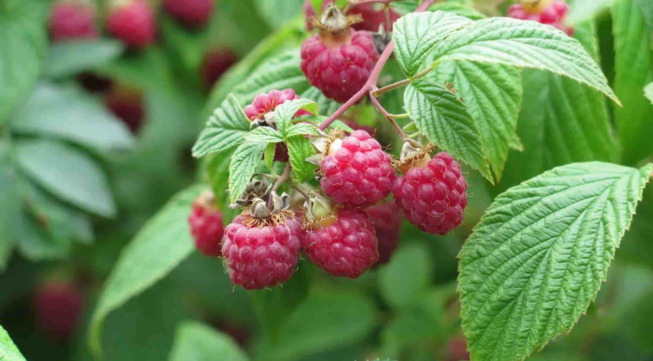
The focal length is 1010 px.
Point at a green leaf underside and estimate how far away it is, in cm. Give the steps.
Pixel: (523, 49)
Endpoints: (437, 42), (601, 70)
Size in pixels = √((601 − 437)² + (70 − 42)²) = 166 px
Actual size ≈ 4.2 cm
Distance from the camera = focal length × actual size ÷ size in pixels = 1010 × 4.2 ÷ 166 = 25.6 cm
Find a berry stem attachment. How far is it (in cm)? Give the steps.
Pixel: (387, 115)
Endpoints: (370, 91), (405, 138)
Size in pixels = √((405 − 370)² + (138 − 91)²) = 59 px
Actual size ≈ 1.6 cm
Distance from the camera = focal length × actual size ÷ size in pixels = 1010 × 1.6 ÷ 59 = 27.4 cm
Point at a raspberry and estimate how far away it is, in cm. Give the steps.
Pixel: (433, 195)
Endpoints: (426, 231), (441, 152)
Size in pixels = √((441 − 426)² + (231 − 152)²) = 80 px
Actual size ≈ 2.1 cm
Distance from the camera = focal length × actual size ÷ size in pixels = 1010 × 2.1 ÷ 80 = 26.5 cm
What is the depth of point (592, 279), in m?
0.264
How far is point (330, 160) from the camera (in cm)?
26.2
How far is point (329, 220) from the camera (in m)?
0.271
